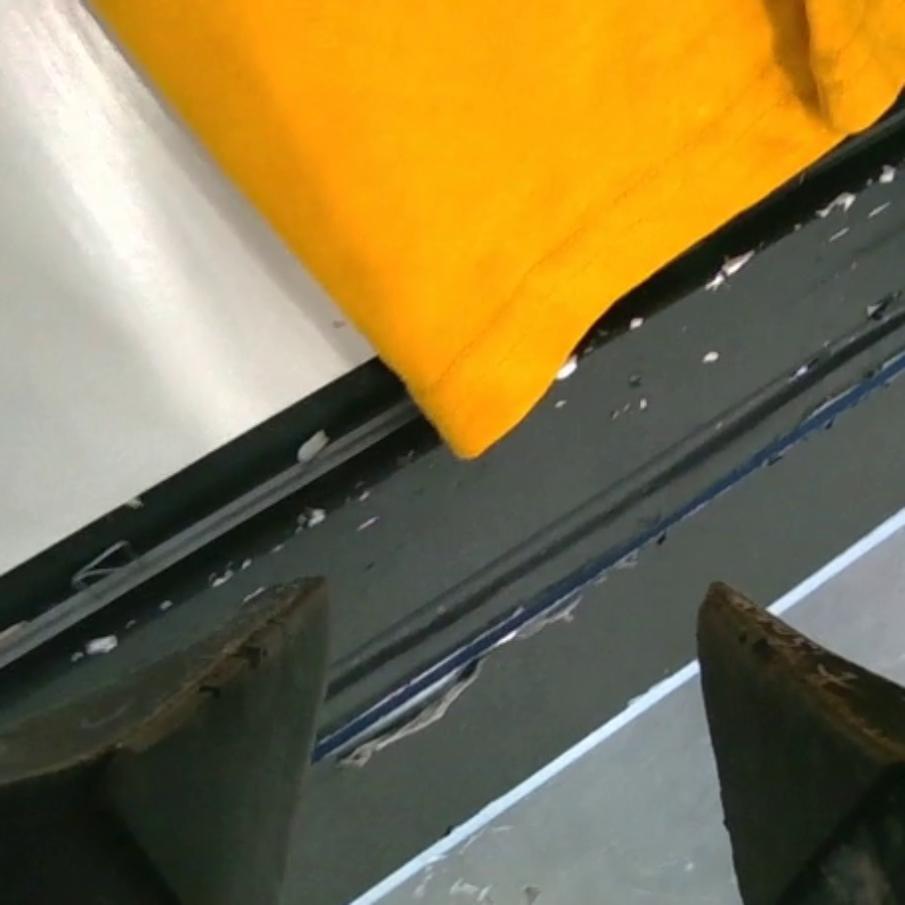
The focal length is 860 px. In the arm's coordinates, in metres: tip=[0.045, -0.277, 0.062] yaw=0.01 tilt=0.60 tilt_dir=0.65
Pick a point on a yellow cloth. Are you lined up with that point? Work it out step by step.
Yellow cloth: pixel (488, 154)
Where the gripper would land if it went straight down: (394, 466)
Offset right in the image: about 0.022 m
Offset up in the image: about 0.065 m
Image right, in the arm's axes = (cos(yaw), sin(yaw)) = (cos(0.01), sin(0.01)) = (1.000, 0.010)
Image up, in the arm's axes = (-sin(yaw), cos(yaw)) = (-0.010, 1.000)
Move = offset right * image right + offset up * image up = 0.022 * (1.000, 0.010) + 0.065 * (-0.010, 1.000) = (0.021, 0.065) m
Target = tip + move = (0.045, -0.277) + (0.021, 0.065) = (0.066, -0.212) m
Distance to move = sqrt(0.021^2 + 0.065^2) = 0.068 m
Lined up (within 0.02 m)? 0.068 >= 0.02, so no
